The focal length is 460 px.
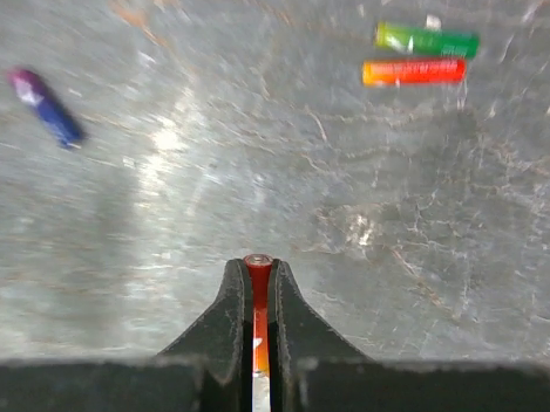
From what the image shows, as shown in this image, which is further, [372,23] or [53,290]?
[53,290]

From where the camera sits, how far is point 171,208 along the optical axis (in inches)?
8.81

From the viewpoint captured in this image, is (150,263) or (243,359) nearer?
(243,359)

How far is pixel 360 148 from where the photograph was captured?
0.212 meters

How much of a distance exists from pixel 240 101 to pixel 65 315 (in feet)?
0.474

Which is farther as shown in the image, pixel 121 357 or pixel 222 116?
pixel 121 357

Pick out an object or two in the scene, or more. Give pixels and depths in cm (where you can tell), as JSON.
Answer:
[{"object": "green battery", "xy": [427, 42], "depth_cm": 19.5}, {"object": "red-orange battery", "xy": [260, 290]}, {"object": "orange battery", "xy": [413, 73], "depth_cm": 19.7}, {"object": "purple-blue battery", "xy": [48, 107], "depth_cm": 21.2}]

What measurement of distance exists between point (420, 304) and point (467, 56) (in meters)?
0.115

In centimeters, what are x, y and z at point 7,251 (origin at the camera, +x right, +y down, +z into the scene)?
(-13.9, 2.4, 23.4)

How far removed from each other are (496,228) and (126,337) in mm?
191

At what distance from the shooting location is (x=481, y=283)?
0.217 m

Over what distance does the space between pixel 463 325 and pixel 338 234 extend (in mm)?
76

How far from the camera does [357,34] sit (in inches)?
8.04

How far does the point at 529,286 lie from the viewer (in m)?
0.216

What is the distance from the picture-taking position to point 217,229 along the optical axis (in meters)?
0.224

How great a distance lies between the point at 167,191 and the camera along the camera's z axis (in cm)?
22.2

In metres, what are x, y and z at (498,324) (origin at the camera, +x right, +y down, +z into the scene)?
(0.108, 0.057, 0.220)

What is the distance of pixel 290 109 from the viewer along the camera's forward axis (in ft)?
0.695
